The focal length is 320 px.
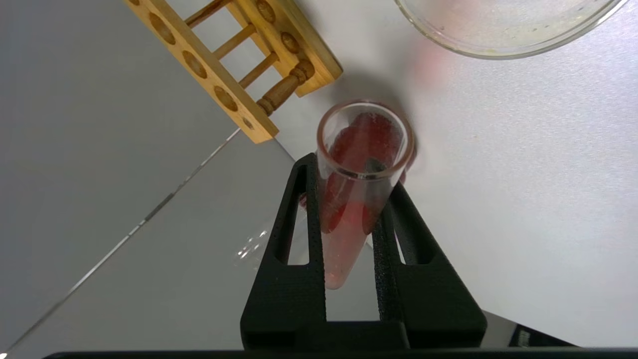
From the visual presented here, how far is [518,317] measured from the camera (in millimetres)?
407

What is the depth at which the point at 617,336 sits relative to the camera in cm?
29.9

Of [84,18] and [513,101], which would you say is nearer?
[513,101]

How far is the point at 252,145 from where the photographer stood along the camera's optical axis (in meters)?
0.458

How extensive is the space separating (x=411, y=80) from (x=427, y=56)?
0.025m

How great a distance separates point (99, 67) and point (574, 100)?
1.436ft

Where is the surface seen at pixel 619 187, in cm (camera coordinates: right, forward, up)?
(17.8, 18.7, -0.6)

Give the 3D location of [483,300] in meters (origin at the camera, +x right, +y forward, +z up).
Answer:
(0.230, 0.439, -0.170)

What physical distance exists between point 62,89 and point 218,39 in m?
0.178

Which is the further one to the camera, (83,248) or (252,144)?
(252,144)

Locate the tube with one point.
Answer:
[366,145]

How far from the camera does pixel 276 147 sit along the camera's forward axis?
0.479 m

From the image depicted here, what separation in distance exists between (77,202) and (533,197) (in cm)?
44.8

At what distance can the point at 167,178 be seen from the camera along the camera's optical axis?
1.322 feet

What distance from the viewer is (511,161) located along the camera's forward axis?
225mm

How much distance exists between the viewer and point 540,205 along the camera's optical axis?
23.8cm

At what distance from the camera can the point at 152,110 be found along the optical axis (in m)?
0.391

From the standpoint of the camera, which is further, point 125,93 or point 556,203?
point 125,93
